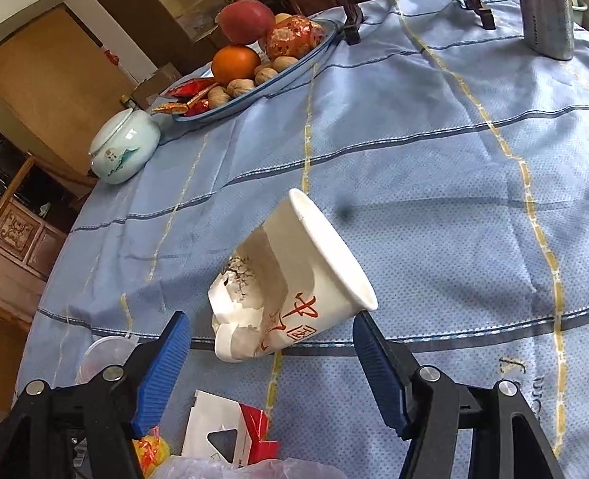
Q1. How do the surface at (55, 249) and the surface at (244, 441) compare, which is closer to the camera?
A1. The surface at (244, 441)

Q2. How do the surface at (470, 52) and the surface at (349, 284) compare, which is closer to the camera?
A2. The surface at (349, 284)

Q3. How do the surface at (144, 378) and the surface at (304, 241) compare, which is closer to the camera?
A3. The surface at (144, 378)

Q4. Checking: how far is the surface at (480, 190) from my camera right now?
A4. About 0.150 m

